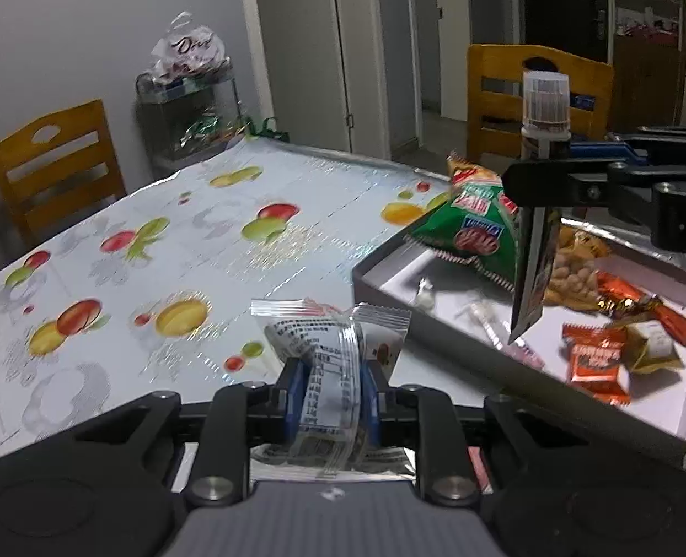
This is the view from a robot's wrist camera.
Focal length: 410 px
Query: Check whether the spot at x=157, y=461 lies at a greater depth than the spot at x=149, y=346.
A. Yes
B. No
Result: B. No
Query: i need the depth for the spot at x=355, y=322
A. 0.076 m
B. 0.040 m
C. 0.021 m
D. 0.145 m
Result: D. 0.145 m
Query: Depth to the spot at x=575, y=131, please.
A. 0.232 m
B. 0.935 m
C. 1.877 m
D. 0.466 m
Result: B. 0.935 m
